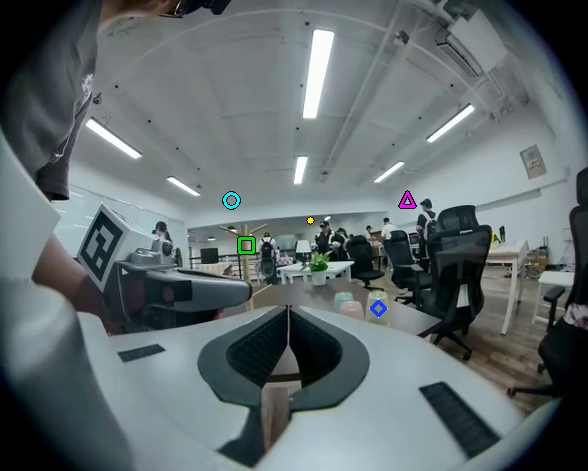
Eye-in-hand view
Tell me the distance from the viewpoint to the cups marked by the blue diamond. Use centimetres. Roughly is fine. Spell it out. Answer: thirty-three centimetres
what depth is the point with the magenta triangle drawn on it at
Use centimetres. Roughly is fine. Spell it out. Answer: three hundred ninety-five centimetres
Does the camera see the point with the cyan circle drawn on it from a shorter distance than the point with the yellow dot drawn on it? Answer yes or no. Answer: yes
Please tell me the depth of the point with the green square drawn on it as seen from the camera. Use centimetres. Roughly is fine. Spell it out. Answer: forty centimetres
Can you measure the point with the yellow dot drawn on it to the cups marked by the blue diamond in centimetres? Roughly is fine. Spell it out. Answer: five hundred twenty-six centimetres
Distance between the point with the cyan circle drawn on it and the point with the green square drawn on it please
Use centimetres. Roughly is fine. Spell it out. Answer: four hundred ninety-nine centimetres
